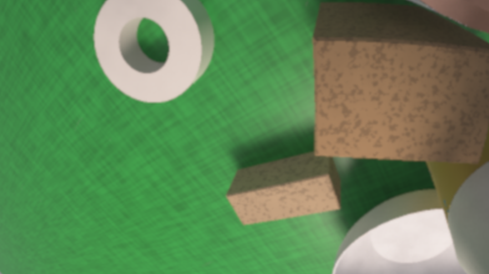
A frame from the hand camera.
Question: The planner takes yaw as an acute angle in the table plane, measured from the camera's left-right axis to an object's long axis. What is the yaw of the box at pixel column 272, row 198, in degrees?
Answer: 25 deg

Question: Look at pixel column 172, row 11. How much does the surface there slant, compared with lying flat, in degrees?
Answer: 0 deg

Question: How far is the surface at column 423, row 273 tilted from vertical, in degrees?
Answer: 53 deg

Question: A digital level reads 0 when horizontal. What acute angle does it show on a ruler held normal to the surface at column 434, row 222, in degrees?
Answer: 90 deg

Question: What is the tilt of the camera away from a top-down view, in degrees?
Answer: 34 deg

